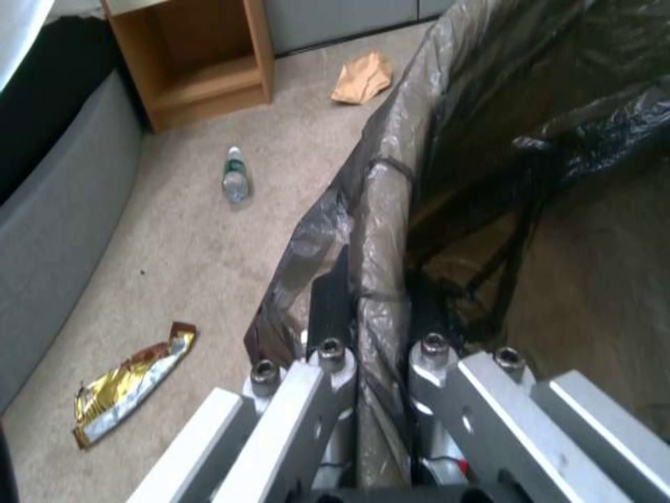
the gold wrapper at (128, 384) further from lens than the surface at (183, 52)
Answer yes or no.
No
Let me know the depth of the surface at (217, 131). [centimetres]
105.8 centimetres
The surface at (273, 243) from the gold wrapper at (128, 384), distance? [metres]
0.315 metres
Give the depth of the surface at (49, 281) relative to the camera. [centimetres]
64.6 centimetres
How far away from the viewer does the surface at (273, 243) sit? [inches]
28.1 inches
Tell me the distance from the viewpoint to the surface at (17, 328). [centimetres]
58.7 centimetres
